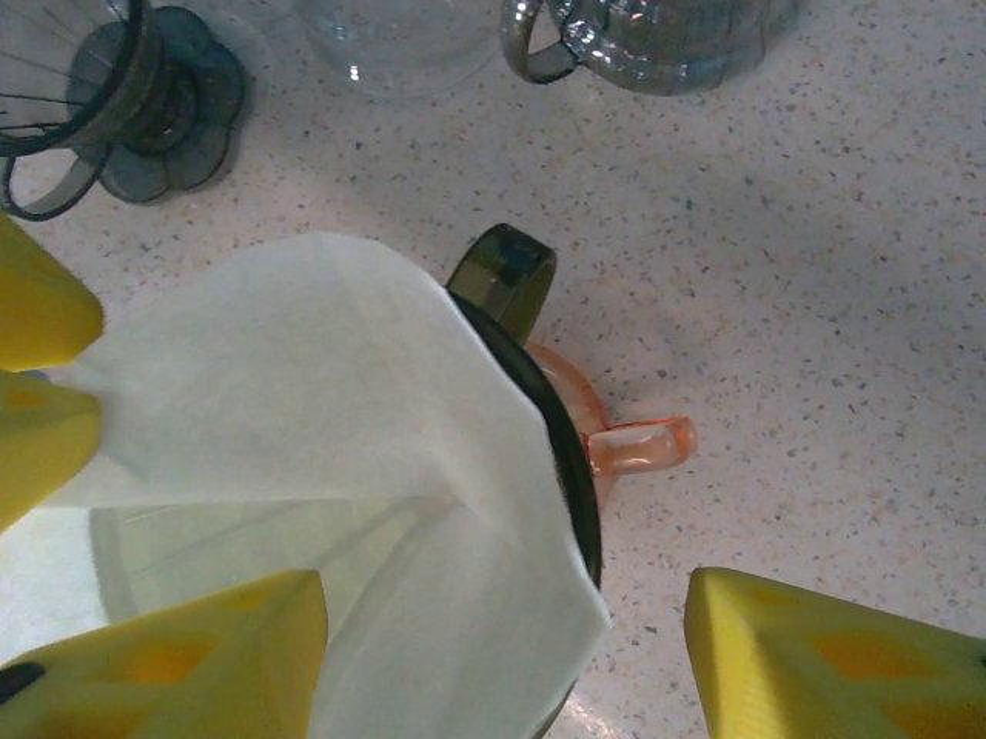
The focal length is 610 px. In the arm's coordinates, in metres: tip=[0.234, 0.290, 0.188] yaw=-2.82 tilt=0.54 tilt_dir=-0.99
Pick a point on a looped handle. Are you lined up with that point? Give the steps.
Looped handle: at (552, 62)
Where the gripper would land: (563, 478)
Error right in the image ≈ 0.001 m
Error up in the image ≈ 0.173 m
Image right, in the arm's axes = (cos(yaw), sin(yaw)) = (cos(-2.82), sin(-2.82)) = (-0.949, -0.316)
Image up, in the arm's axes = (-sin(yaw), cos(yaw)) = (0.316, -0.949)
Move = error right × image right + error up × image up = 0.001 × (-0.949, -0.316) + 0.173 × (0.316, -0.949) = (0.054, -0.164) m
Target = tip + move = (0.234, 0.290) + (0.054, -0.164) = (0.288, 0.126) m
Length of the move = √(0.054² + (-0.164)²) = 0.173 m
Lined up (within 0.02 m)? 0.173 ≥ 0.02, so no
